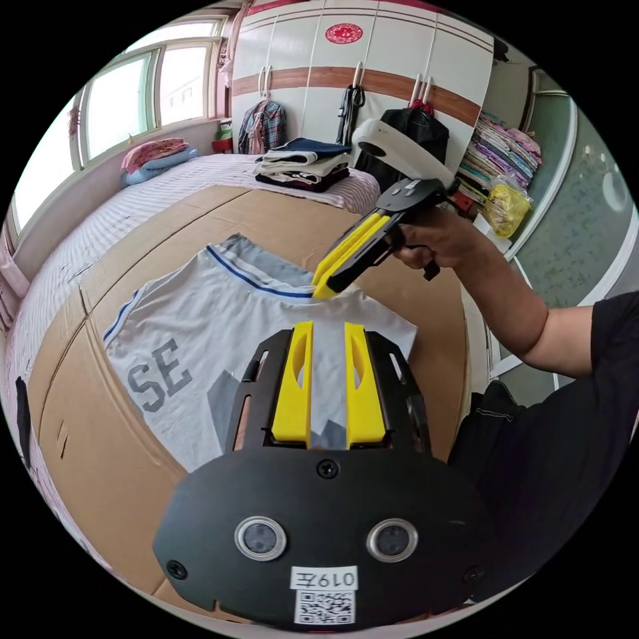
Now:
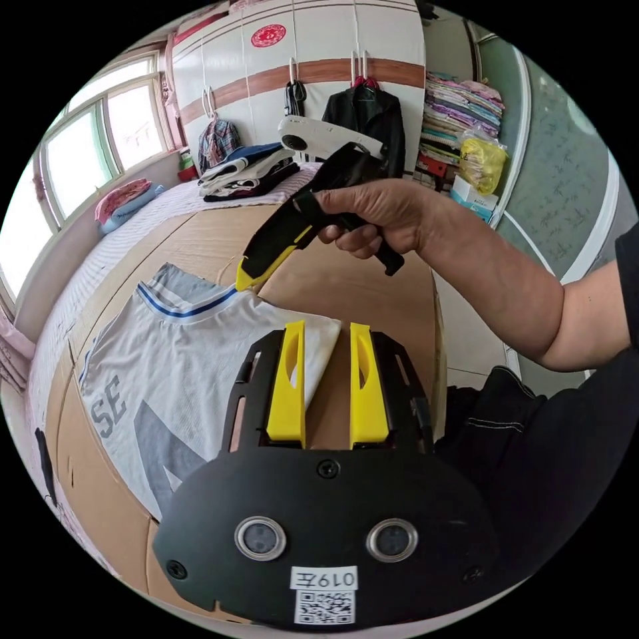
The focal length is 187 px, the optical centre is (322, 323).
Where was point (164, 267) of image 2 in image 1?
[234, 237]
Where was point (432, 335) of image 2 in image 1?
[464, 349]
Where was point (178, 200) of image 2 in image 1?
[220, 170]
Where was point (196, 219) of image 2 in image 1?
[253, 196]
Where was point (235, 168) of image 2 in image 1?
[305, 159]
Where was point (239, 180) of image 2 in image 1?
[303, 171]
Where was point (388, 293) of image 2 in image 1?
[439, 314]
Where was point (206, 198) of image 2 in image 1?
[257, 176]
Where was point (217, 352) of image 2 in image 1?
[324, 334]
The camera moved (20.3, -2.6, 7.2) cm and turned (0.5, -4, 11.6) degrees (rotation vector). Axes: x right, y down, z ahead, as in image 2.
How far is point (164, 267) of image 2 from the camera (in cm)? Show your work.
Same point in image 1: (234, 237)
Lens distortion: too large to triangulate
Depth ≈ 42.6 cm
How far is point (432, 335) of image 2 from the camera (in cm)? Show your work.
Same point in image 1: (464, 349)
Lens distortion: too large to triangulate
Depth ≈ 29.9 cm
